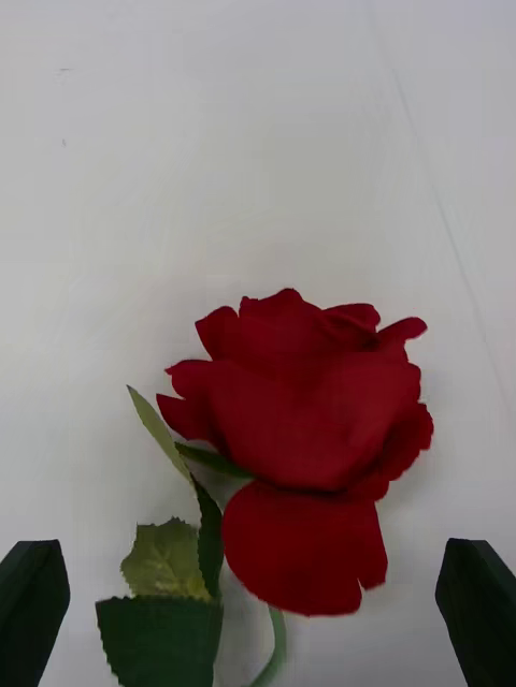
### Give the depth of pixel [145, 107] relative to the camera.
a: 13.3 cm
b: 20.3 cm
b

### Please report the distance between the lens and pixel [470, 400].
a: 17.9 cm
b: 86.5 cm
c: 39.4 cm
a

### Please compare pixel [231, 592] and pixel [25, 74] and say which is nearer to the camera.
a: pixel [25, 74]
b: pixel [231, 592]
b

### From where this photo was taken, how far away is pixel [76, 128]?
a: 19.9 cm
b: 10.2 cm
a

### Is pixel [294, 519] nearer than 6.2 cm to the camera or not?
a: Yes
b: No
b

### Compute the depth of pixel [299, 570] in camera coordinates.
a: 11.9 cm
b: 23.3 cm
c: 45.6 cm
a

